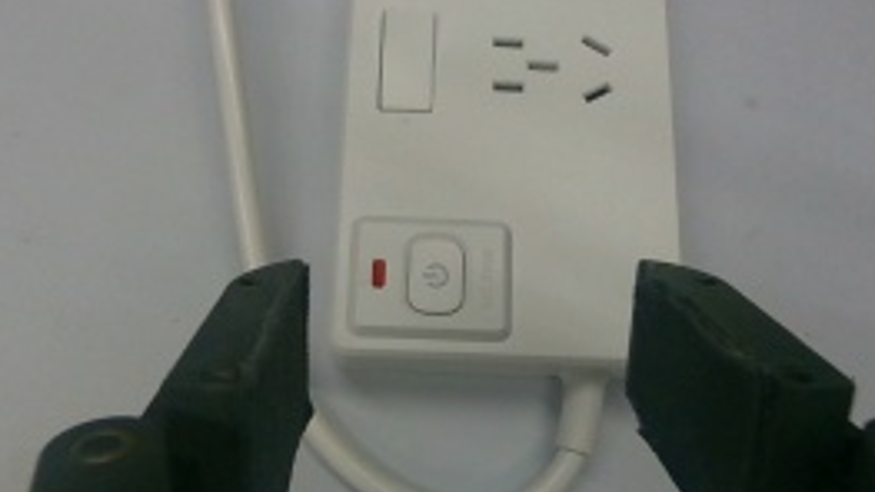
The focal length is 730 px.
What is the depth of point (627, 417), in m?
0.19
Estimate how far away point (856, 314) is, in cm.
19.8
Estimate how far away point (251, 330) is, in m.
0.08
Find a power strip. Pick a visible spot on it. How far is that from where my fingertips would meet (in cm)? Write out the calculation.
Where the fingertips would meet: pixel (461, 314), depth ≈ 11.2 cm
Power strip: pixel (507, 207), depth ≈ 17.6 cm
Ahead = object depth − fingertip depth = 17.6 − 11.2 = 6.4 cm
Right of the fingertips ≈ 1.6 cm
Down from the fingertips ≈ -2.2 cm
Straight-line distance = √(ahead² + right² + down²) = √(6.4² + 1.6² + (-2.2)²) = 7.0 cm
